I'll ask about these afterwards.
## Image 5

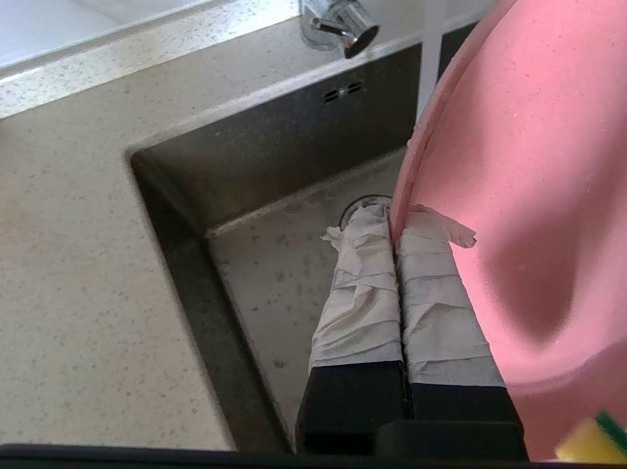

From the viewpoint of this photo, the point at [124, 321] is thirty-seven centimetres away.
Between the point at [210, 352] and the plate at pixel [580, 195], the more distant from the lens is the point at [210, 352].
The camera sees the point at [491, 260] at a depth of fifteen centimetres.
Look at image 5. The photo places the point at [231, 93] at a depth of forty-seven centimetres.
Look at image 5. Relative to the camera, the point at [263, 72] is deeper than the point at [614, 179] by thirty-two centimetres.
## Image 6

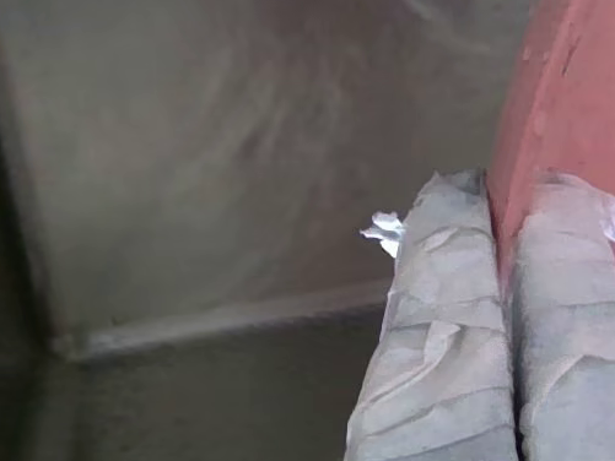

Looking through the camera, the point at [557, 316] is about ten centimetres away.
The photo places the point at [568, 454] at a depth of eight centimetres.
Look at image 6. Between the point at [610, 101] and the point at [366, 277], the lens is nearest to the point at [610, 101].
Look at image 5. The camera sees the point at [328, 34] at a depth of forty-seven centimetres.
